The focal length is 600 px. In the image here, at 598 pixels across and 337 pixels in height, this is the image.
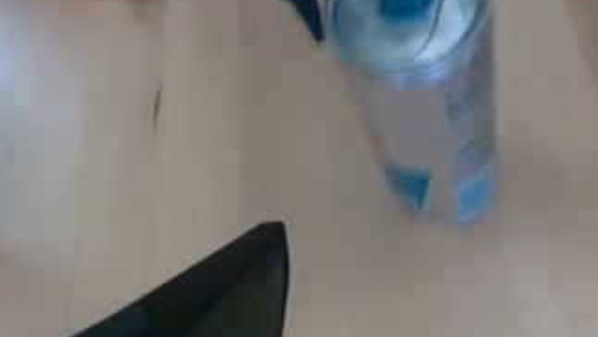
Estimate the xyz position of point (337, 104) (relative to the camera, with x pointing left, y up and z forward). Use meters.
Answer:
(-0.022, 0.035, 0.328)

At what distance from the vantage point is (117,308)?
0.310 metres

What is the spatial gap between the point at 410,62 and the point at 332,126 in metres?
0.153

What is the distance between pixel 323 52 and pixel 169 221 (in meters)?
0.124

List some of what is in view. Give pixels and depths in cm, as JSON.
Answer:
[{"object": "can", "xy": [428, 93], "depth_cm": 18.0}]

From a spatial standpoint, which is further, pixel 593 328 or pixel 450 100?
pixel 593 328

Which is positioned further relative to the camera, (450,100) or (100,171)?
(100,171)

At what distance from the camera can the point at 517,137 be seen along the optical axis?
0.949 ft

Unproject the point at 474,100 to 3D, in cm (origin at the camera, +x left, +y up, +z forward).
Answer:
(-5.8, 2.2, 19.3)

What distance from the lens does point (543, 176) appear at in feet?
0.908

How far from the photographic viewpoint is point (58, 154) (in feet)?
1.198

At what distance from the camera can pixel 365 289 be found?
278mm

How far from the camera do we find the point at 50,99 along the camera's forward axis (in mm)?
387

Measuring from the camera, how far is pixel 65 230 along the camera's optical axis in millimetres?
340

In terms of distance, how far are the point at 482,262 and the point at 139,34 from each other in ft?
0.829

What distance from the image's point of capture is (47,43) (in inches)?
16.13

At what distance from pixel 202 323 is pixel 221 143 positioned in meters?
0.268

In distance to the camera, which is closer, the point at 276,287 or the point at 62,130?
the point at 276,287
